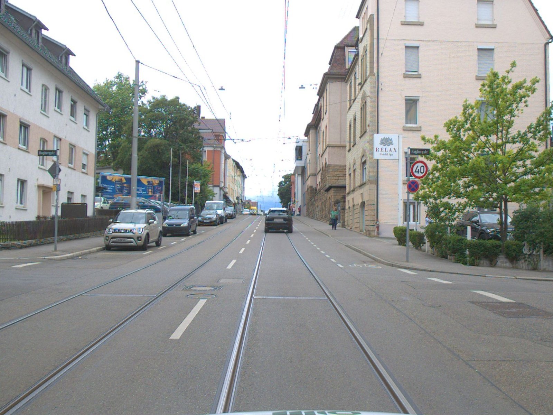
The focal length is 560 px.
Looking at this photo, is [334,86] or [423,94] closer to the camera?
[423,94]

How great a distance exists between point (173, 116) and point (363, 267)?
57810 millimetres

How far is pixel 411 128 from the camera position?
35.0m

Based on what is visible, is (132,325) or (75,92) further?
(75,92)

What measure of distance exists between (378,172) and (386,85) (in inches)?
209

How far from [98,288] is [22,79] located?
21576 millimetres

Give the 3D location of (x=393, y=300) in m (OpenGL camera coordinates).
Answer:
(2.05, -1.55, -9.75)

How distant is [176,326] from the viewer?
7.40 metres

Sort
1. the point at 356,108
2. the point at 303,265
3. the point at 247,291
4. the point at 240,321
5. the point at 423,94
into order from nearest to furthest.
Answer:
the point at 240,321
the point at 247,291
the point at 303,265
the point at 423,94
the point at 356,108

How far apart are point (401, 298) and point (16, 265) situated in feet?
34.9

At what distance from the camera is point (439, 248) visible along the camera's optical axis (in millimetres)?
20668

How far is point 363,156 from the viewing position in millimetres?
37703

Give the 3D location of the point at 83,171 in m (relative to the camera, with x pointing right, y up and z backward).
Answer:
(-13.14, 2.33, -38.23)

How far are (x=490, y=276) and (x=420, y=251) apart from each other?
6.81 m

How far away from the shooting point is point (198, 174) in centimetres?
7014

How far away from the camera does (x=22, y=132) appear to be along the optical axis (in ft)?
96.0

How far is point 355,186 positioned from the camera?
1650 inches

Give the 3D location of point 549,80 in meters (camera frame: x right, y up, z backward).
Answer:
(17.47, 7.75, -35.30)

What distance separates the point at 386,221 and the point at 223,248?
47.3 feet

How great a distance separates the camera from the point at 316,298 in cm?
983

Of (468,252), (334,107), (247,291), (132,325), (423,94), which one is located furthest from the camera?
(334,107)

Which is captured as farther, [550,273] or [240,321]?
[550,273]

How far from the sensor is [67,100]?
35048 mm
